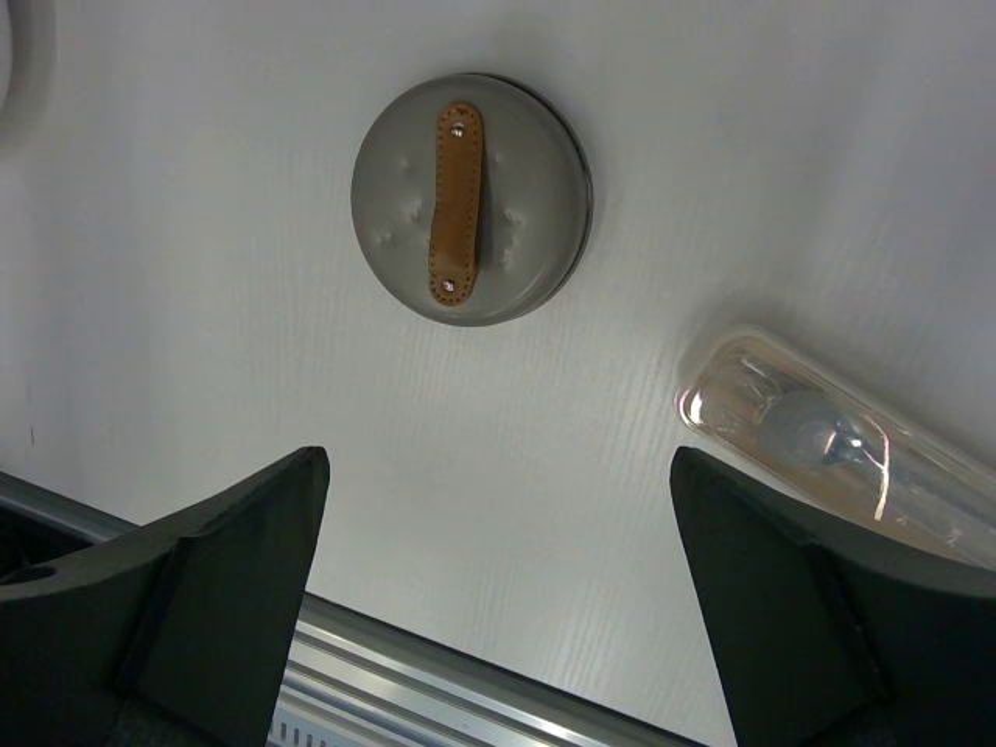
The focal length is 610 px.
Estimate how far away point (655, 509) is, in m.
0.303
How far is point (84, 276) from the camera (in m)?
0.360
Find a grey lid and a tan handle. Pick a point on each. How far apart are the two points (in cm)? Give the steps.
Grey lid: pixel (537, 185), depth ≈ 24.6 cm
Tan handle: pixel (458, 125), depth ≈ 24.5 cm
Difference in the image plane ≈ 4.0 cm
Depth difference = 24.6 − 24.5 = 0.1 cm
Total distance = √(difference in the image plane² + depth difference²) = √(4.0² + 0.1²) = 4.0 cm
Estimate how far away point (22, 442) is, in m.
0.426
